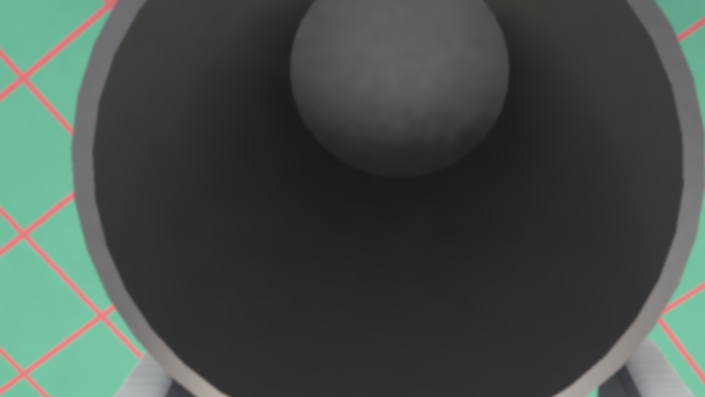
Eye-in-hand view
### which way in the cam pic up or down so the jaws face the cup
Up, in the camera frame.

### What two moves in the plane normal to the approach direction would put the TCP in line with pixel (443, 100) in cm?
1.1cm right and 3.2cm up in the gripper's own frame.

### What left-right shift would put the TCP in line with the cup in cm?
Maybe 0.3cm left.

### Vertical offset of pixel (272, 315) w.r.t. gripper axis, end-effector frame. Measure in cm.
Shift 1.0cm up to line up.

